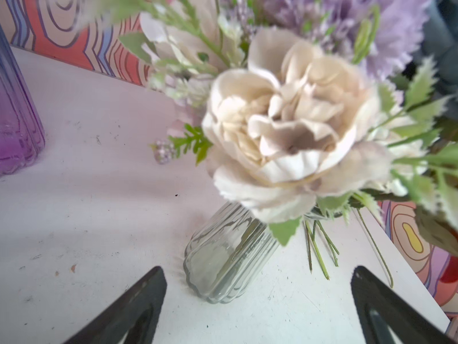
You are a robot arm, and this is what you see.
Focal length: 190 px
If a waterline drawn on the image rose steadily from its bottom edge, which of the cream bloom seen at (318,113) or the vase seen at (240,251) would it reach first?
The vase

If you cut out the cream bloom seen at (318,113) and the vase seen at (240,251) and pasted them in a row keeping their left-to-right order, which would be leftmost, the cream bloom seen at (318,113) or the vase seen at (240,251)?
The vase

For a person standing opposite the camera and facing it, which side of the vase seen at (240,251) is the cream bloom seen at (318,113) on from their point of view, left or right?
Left

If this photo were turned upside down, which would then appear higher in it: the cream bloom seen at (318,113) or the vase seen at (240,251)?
The vase

